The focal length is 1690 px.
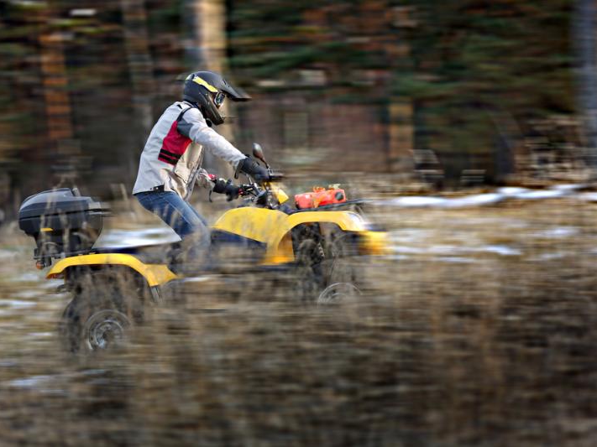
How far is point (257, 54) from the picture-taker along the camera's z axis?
74.3 ft

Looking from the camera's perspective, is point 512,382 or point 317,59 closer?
point 512,382

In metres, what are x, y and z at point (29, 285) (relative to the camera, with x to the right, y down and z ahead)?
(-2.61, 0.60, 16.44)

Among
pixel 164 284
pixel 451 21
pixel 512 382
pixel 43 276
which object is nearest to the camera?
pixel 512 382

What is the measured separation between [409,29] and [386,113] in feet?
3.90

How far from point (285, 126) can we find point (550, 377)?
517 inches

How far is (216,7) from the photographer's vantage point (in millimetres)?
20481

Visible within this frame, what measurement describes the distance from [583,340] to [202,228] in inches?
117

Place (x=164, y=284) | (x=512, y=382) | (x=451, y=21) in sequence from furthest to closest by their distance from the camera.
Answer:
(x=451, y=21), (x=164, y=284), (x=512, y=382)

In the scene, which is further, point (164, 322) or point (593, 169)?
point (593, 169)

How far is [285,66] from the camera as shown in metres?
22.5

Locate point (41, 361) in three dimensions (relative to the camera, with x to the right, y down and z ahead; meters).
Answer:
(-1.79, 0.96, 11.78)

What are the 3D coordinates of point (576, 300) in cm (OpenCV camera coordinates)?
(184, 51, 1123)

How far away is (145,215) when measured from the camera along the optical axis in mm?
20713

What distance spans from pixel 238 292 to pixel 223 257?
27 centimetres

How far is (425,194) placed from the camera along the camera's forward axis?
2110 cm

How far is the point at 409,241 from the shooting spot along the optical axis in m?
16.4

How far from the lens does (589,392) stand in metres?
9.68

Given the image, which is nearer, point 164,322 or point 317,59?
point 164,322

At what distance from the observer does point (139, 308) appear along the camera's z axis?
11.7m

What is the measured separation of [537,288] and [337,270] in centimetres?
139

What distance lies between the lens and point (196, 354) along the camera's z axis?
34.3 feet

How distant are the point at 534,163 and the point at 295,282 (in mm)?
9480
